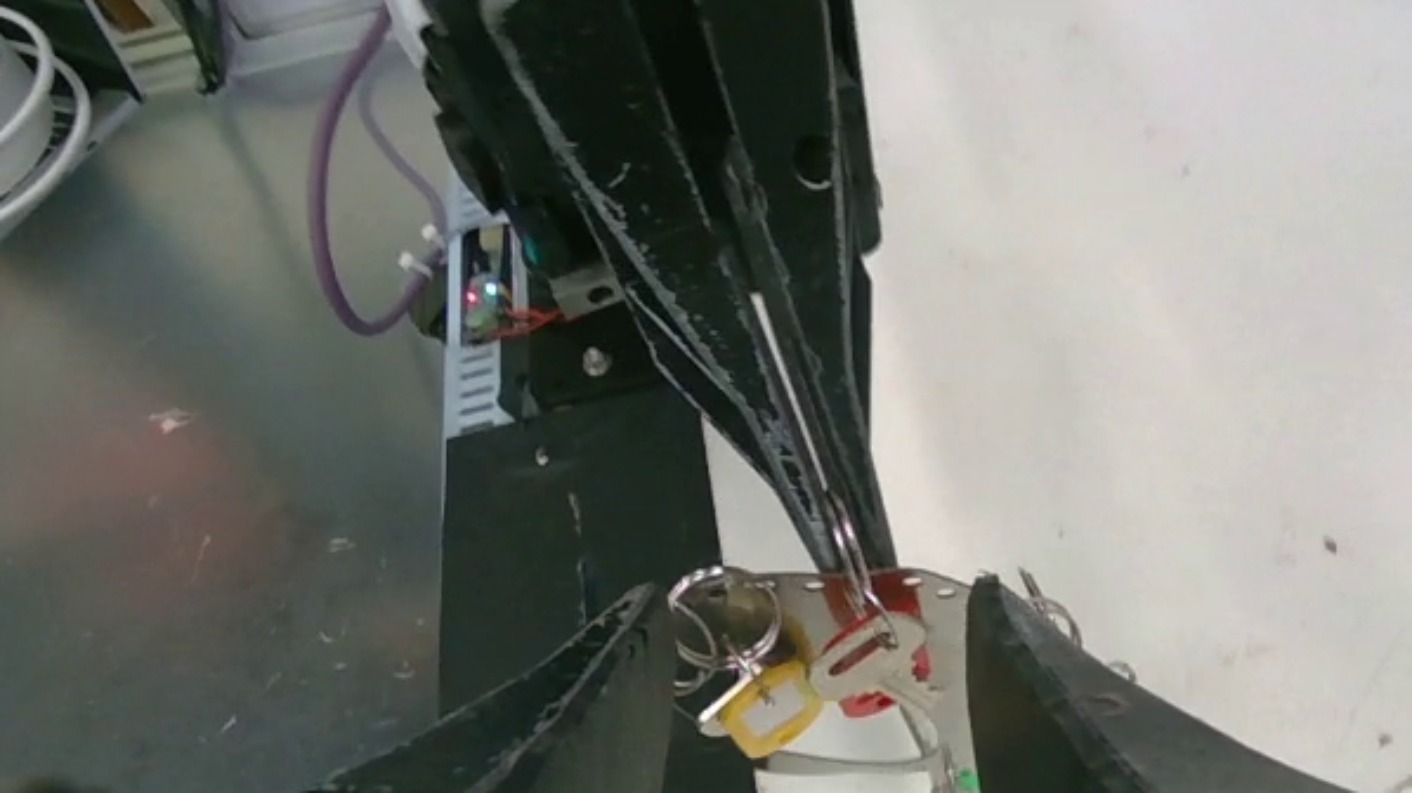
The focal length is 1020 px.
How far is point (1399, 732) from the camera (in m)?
0.372
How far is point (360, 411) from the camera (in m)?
0.519
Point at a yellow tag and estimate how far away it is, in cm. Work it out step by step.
Position in the image: (773, 704)
Endpoints: (733, 737), (809, 680)
Size in pixels = sqrt((809 - 733)^2 + (737 - 680)^2) = 95 px
Physical size ≈ 2.1 cm
Distance from the camera = focal length * physical size / size in pixels = 1020 * 2.1 / 95 = 22.5 cm
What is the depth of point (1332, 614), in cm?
39.9
